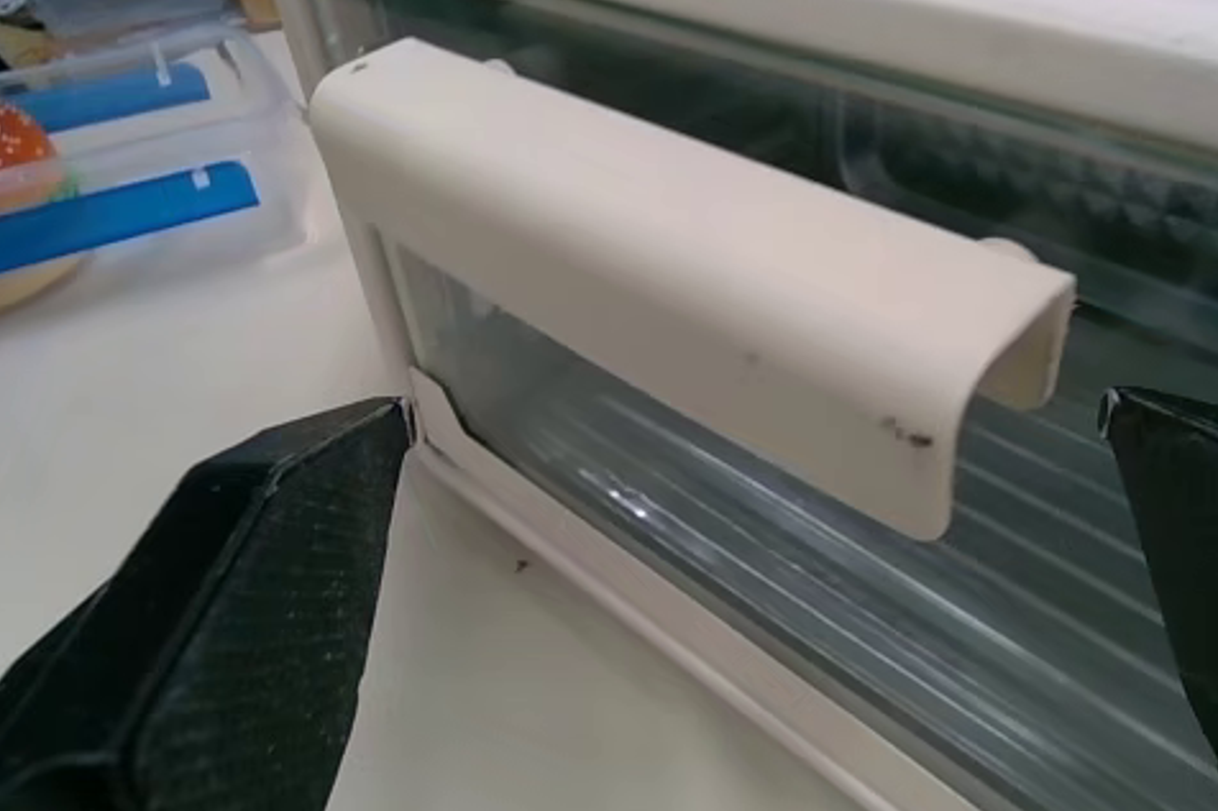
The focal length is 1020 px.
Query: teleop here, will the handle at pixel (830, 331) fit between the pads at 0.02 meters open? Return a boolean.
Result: False
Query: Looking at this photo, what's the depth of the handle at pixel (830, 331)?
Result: I'd say 0.106 meters.
